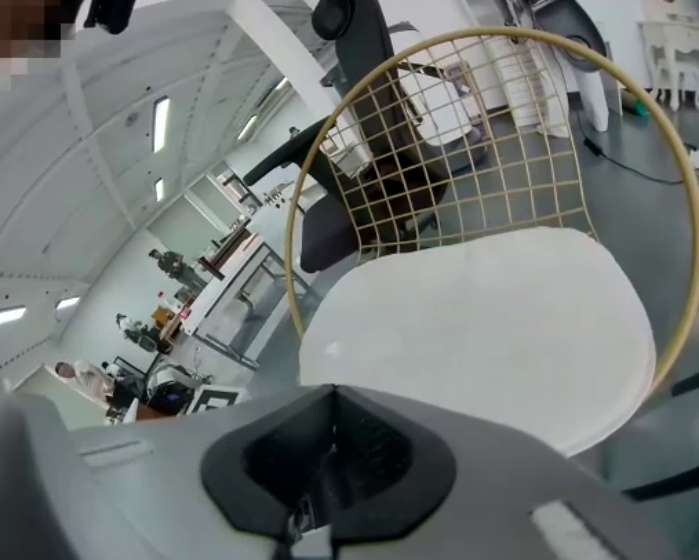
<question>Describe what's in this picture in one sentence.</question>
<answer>A wrist or gripper camera view, tilted, of a gold wire chair with a white seat in a workshop-like room, with a black office chair behind it and people and tables in the background.</answer>
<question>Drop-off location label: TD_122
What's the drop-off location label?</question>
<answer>The drop-off location label is TD_122.</answer>
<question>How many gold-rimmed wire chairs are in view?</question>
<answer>Just one</answer>
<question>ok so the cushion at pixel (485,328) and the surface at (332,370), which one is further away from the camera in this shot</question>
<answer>the surface at (332,370)</answer>
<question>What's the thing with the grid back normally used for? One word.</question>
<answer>Sitting</answer>
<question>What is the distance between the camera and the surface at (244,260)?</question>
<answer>43 inches</answer>
